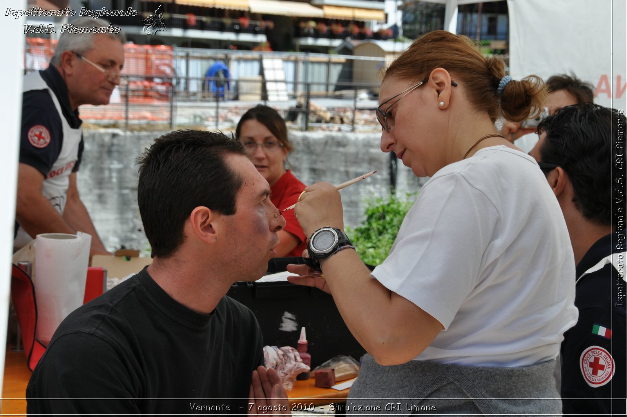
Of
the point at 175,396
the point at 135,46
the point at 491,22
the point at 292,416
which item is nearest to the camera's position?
the point at 175,396

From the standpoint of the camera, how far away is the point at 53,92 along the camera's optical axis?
3.18 metres

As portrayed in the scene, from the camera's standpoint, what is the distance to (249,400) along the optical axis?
5.89 feet

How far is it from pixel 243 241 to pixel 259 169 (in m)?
1.83

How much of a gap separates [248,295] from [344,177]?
849 centimetres

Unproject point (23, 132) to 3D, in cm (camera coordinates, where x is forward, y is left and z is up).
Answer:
(297, 160, 42)

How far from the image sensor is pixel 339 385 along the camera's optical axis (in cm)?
219

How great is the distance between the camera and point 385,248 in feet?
29.9

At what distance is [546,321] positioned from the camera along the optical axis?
4.42 feet

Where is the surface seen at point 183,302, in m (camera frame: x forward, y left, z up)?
(1.59, 0.38, -0.28)

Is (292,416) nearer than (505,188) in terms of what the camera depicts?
No

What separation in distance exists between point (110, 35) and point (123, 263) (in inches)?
62.5

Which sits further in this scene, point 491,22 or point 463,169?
point 491,22

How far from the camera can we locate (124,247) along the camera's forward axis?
13.0 feet

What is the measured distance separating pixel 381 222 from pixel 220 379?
8.44 m

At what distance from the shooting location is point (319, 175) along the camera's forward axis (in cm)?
1048

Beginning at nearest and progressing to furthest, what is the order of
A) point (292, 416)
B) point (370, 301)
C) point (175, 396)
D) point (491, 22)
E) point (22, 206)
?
point (370, 301), point (175, 396), point (292, 416), point (22, 206), point (491, 22)

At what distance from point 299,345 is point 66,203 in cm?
225

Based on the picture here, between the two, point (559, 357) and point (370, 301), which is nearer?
point (370, 301)

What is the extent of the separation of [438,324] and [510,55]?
12.5ft

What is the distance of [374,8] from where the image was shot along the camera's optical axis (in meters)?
24.2

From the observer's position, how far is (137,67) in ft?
37.1

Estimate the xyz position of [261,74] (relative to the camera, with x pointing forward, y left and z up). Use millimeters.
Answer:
(14953, 1454, 3724)
